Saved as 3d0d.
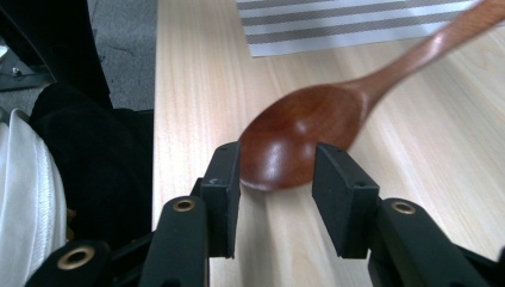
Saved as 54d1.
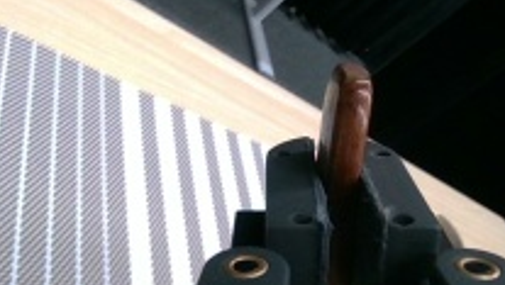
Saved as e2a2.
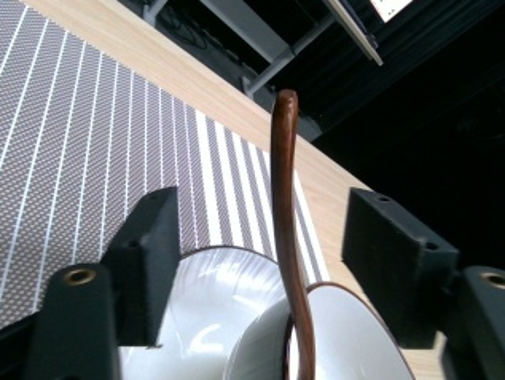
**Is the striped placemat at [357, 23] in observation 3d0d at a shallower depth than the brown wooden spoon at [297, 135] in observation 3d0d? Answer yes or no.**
no

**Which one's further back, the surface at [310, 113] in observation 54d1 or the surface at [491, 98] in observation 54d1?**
surface at [491, 98] in observation 54d1

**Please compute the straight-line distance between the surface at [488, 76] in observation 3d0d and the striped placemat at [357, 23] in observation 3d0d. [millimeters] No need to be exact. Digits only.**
100

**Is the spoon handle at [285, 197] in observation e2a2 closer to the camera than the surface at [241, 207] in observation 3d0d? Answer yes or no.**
yes

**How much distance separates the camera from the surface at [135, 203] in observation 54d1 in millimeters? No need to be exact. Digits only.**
263

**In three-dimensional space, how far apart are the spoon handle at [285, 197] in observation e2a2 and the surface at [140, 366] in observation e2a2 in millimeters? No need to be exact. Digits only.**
121

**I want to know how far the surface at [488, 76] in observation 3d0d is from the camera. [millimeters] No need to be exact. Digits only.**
183

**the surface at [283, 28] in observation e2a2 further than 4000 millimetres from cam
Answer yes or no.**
no

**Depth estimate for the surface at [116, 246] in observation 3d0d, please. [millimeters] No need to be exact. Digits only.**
194

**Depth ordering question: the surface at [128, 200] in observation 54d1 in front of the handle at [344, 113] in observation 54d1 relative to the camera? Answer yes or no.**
no

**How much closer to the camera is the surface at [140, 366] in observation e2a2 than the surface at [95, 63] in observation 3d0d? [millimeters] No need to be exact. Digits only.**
208

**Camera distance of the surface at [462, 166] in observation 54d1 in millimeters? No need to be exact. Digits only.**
1717

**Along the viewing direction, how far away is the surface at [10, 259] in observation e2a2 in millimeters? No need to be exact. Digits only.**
137

